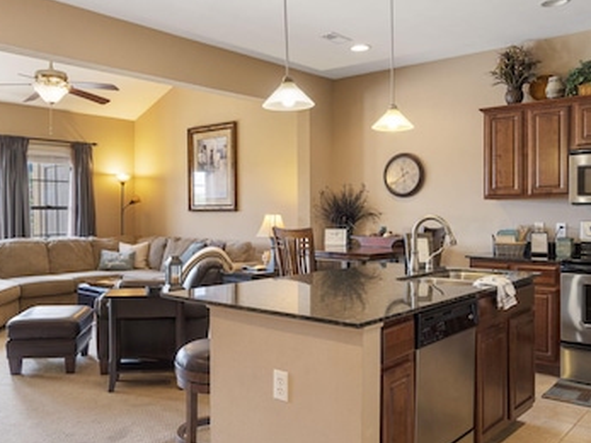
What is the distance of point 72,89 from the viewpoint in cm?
590

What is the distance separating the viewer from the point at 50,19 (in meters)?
3.82

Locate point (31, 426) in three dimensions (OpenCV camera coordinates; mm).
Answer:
(-1640, 1272, 3397)

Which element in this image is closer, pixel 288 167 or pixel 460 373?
pixel 460 373

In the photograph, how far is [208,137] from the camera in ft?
25.4

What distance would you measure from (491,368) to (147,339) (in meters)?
2.60

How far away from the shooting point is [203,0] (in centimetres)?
395

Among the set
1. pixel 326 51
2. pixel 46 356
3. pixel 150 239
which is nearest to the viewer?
pixel 46 356

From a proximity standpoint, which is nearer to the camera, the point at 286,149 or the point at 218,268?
the point at 218,268

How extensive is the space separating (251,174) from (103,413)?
4.07 m

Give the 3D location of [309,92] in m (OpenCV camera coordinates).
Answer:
(0.13, -1.41, 6.19)

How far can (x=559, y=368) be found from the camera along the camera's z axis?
464cm

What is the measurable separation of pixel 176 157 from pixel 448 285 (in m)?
5.87

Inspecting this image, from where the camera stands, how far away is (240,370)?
8.09 feet

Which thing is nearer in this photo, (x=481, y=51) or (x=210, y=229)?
(x=481, y=51)

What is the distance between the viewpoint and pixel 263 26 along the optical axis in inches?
179

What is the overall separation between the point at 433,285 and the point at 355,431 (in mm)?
1196

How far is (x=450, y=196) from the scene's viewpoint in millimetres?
5706

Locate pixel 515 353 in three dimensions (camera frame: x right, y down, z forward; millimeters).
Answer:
(1247, 755, 3380)

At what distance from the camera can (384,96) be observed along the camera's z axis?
20.1 feet

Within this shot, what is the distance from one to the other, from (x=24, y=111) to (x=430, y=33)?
5541 millimetres

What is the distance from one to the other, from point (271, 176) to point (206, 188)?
4.01 ft

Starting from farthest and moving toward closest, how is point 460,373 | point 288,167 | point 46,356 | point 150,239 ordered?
point 150,239 > point 288,167 > point 46,356 > point 460,373
